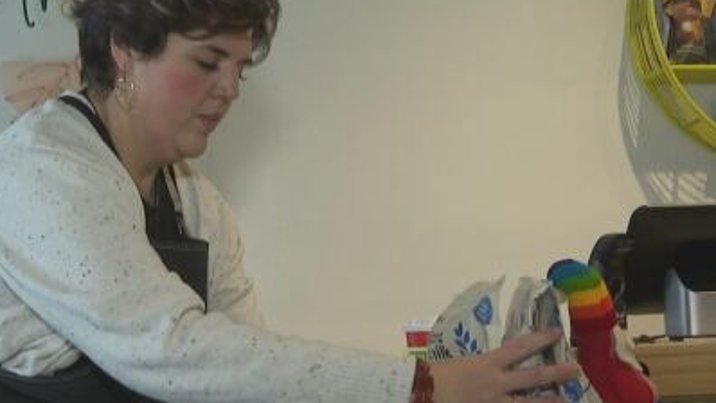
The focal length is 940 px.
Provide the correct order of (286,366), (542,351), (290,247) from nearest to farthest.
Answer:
(286,366)
(542,351)
(290,247)

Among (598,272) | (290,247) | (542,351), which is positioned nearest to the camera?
(542,351)

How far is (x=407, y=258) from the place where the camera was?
2106 millimetres

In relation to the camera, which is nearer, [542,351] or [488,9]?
[542,351]

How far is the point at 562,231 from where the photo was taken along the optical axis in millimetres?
2190

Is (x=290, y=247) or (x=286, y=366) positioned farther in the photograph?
(x=290, y=247)

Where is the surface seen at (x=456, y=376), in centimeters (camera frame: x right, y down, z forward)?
(10, 19, 103)

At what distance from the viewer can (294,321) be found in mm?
2039

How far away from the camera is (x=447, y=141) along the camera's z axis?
2151mm

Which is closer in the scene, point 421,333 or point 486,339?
point 486,339

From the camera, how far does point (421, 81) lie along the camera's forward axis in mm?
2149

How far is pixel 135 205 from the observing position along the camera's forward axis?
39.5 inches

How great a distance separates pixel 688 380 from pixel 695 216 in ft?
0.84

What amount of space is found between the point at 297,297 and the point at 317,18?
2.04 ft

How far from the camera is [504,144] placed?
2.18 meters

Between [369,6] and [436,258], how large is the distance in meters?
0.58

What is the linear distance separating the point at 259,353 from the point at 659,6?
5.20 feet

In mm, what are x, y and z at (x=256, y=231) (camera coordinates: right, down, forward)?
(-223, 65, 2046)

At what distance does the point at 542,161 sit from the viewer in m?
2.19

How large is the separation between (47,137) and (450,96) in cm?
127

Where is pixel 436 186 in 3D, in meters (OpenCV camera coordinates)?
(0.17, -0.03, 2.14)

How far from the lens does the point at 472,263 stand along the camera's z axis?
2.14 m

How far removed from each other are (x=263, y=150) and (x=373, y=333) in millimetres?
468
